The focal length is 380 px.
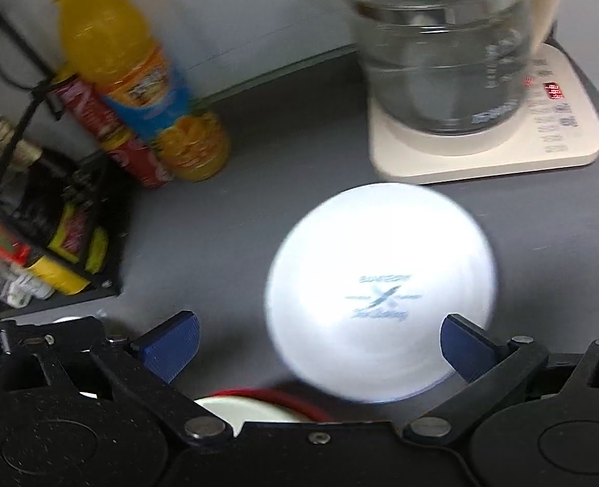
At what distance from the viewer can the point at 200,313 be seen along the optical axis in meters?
0.351

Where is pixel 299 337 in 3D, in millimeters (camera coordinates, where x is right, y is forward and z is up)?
(0, 278, -70)

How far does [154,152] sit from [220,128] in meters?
0.081

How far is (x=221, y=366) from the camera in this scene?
0.313 meters

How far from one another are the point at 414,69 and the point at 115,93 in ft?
0.888

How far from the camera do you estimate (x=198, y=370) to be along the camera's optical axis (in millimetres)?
322

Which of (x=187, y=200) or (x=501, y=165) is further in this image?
(x=187, y=200)

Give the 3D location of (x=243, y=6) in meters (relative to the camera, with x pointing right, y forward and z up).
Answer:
(-0.063, 0.341, 0.246)

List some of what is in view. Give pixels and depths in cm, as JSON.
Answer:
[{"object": "kettle", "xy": [442, 38], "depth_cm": 20.1}, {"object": "small plate", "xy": [383, 301], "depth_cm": 27.6}]

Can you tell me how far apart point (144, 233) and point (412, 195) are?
324 millimetres

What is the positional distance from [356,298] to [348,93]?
0.239 metres

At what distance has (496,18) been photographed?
0.590 ft

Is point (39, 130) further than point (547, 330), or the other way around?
point (39, 130)

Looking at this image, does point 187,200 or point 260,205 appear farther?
point 187,200

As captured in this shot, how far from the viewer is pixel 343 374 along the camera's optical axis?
0.257 meters

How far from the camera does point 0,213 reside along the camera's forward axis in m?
0.279

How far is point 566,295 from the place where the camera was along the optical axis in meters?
0.219

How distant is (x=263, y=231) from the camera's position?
1.190ft
